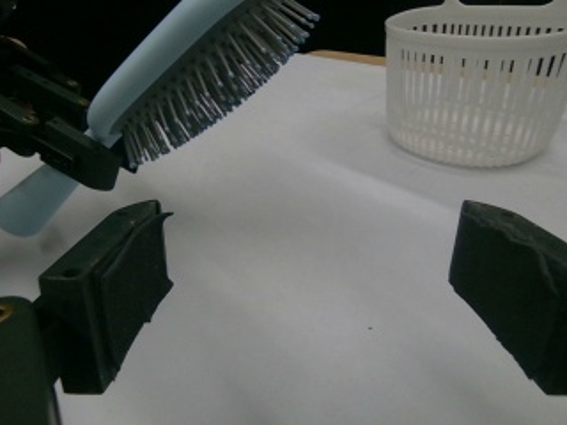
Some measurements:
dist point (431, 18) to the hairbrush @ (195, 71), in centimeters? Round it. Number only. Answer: 25
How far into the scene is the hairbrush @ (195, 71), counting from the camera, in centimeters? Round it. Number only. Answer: 17
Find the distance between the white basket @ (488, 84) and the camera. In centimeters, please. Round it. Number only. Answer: 25
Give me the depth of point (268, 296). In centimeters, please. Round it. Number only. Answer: 21
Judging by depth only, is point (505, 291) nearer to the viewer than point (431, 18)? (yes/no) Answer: Yes.
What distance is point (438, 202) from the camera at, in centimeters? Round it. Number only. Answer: 26
